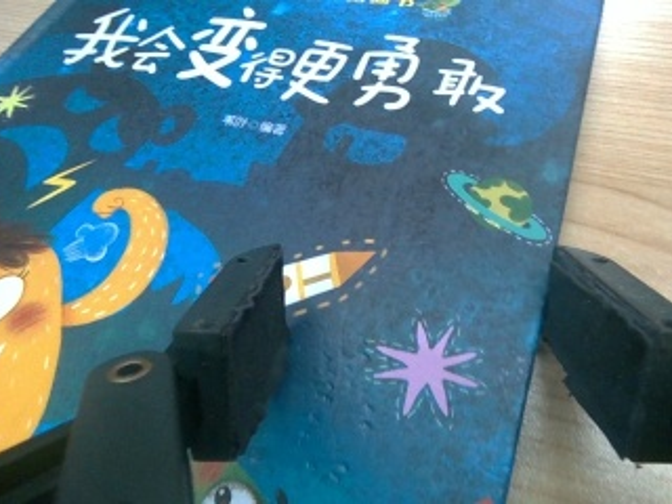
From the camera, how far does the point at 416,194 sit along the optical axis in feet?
0.404

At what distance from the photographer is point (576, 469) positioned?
3.65 inches

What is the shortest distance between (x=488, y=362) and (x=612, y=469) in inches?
1.33

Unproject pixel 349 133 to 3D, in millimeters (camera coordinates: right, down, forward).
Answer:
(4, -36, 139)

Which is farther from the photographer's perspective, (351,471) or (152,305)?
(152,305)

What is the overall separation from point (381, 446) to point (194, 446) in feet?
0.133

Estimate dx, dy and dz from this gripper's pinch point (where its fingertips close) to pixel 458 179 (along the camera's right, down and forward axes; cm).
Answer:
(1.5, -2.6, 1.2)

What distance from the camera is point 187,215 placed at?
135mm

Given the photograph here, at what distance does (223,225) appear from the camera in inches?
5.16

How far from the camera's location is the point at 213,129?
0.151 m

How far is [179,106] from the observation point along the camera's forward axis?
15.9cm

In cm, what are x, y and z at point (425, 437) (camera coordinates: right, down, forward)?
(1.9, 3.9, 9.4)

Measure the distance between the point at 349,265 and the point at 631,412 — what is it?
2.74 inches

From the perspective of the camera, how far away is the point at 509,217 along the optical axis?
0.374 ft

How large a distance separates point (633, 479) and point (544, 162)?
3.08 inches

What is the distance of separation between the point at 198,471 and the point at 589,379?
2.81 inches

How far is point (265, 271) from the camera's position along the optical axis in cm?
8.7

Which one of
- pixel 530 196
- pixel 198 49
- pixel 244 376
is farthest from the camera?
pixel 198 49

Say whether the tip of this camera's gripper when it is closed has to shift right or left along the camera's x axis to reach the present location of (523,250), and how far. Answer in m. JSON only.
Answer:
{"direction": "right", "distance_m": 0.027}

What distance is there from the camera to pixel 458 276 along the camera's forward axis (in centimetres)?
10.9

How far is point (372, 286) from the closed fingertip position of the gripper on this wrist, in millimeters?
10

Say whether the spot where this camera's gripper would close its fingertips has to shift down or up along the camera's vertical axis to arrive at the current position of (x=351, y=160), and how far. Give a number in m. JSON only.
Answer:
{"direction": "up", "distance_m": 0.033}

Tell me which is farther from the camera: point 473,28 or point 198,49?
point 198,49

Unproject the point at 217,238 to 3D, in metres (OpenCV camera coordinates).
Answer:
(-0.032, -0.004, 0.128)

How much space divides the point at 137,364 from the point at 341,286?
2.20 inches

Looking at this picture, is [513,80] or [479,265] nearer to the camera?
[479,265]

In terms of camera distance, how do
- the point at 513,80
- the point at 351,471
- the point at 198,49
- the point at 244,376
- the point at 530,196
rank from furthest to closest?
1. the point at 198,49
2. the point at 513,80
3. the point at 530,196
4. the point at 351,471
5. the point at 244,376
